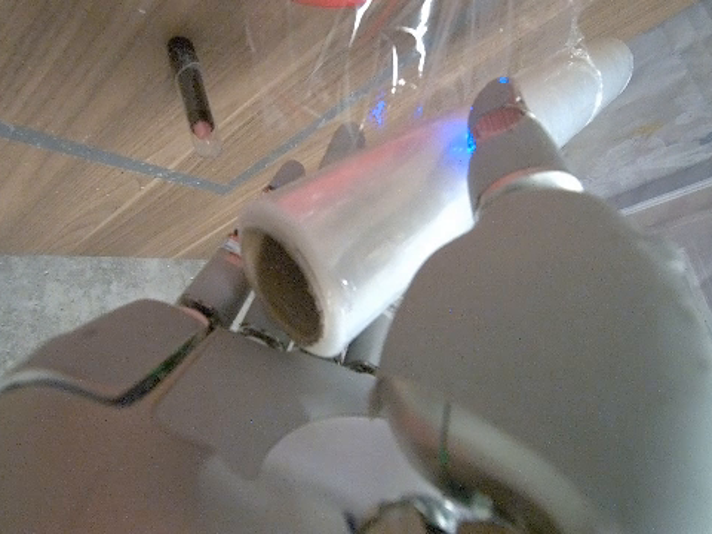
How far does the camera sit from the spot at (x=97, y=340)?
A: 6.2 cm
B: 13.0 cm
A
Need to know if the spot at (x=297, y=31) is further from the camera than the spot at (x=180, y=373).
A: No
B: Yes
B
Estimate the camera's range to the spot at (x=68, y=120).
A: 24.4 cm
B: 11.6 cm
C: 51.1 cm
A
